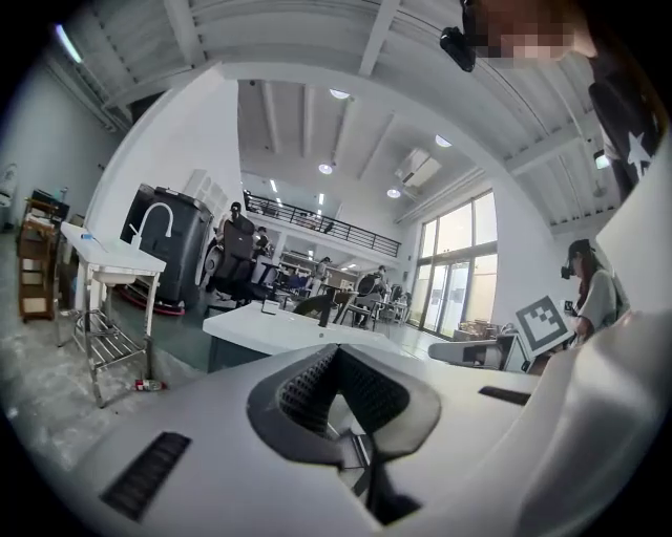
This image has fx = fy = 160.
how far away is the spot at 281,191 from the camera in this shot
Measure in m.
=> 6.72 m
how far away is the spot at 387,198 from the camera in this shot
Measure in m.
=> 6.95 m
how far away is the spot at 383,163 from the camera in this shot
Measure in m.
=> 5.53 m
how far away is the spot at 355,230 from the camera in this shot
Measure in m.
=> 7.02 m
